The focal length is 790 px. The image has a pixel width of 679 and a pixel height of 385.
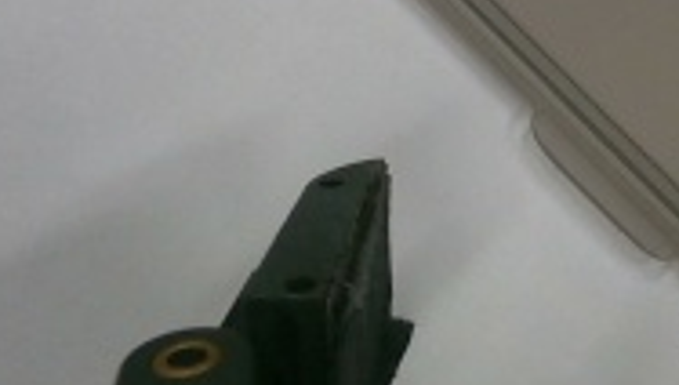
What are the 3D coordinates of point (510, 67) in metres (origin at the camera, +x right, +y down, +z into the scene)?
(0.039, -0.028, 0.174)

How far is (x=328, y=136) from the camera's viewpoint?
157 mm

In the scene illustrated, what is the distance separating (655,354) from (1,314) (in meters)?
0.120

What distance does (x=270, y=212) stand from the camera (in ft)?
0.483

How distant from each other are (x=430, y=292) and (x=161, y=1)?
0.076 metres

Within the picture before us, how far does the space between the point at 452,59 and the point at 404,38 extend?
12 mm

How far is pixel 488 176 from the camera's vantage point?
164 mm

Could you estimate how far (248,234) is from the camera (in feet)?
0.473

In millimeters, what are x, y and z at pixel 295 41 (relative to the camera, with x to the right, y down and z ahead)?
(-8, -31, 164)

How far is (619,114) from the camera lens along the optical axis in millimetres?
175

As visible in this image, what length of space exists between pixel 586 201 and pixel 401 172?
1.72 inches

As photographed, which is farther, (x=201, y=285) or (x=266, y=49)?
(x=266, y=49)

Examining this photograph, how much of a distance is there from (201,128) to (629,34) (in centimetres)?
10.8

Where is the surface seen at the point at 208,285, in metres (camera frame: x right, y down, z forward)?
(-0.021, 0.015, 0.139)

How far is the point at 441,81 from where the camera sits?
17.0 cm

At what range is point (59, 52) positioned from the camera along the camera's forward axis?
0.148 metres

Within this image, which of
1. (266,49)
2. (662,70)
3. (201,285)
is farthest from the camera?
(662,70)

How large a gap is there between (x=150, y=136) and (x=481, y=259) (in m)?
0.066

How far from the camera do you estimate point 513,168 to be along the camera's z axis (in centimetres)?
16.6

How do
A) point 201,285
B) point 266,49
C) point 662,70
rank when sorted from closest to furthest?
point 201,285
point 266,49
point 662,70

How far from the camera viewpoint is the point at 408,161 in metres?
0.159

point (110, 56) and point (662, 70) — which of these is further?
point (662, 70)
